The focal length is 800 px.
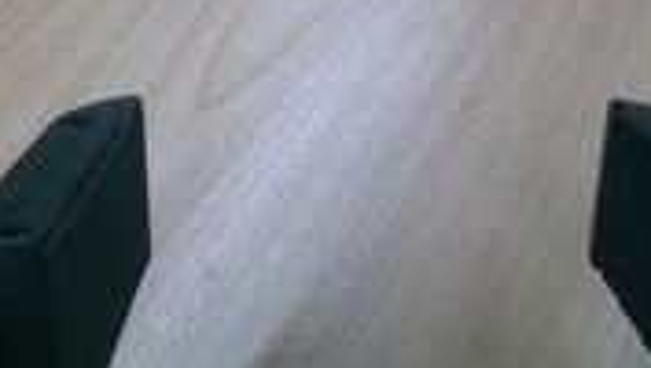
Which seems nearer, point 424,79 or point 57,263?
point 57,263

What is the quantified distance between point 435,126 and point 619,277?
2.14 inches

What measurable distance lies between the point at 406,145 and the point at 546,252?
30mm

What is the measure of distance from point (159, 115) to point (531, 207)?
0.228 feet

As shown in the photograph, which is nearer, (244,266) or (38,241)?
(38,241)

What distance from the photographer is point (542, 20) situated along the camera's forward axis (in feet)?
0.499

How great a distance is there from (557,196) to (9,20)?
117 millimetres

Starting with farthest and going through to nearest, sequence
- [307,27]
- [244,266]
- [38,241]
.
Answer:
[307,27] → [244,266] → [38,241]

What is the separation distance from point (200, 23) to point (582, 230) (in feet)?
0.274

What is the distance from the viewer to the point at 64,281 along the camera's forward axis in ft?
0.244

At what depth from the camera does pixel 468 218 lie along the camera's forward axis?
0.440 feet

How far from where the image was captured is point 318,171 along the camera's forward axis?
141mm

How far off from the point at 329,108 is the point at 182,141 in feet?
0.092

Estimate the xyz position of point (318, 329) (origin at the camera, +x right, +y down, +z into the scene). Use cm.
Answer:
(-0.1, 2.2, 12.8)

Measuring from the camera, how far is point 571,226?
0.432 ft

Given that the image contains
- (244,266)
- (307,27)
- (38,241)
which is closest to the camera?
(38,241)

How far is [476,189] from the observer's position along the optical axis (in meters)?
0.137

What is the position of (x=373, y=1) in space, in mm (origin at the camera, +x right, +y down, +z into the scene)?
(10, -37, 159)

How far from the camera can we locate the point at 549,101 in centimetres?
14.3

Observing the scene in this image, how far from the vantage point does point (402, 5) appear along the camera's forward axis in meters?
0.157

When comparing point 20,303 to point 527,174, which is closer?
point 20,303

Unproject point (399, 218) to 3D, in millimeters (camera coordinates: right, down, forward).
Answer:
(12, 6, 135)

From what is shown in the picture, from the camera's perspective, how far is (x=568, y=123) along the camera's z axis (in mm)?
141
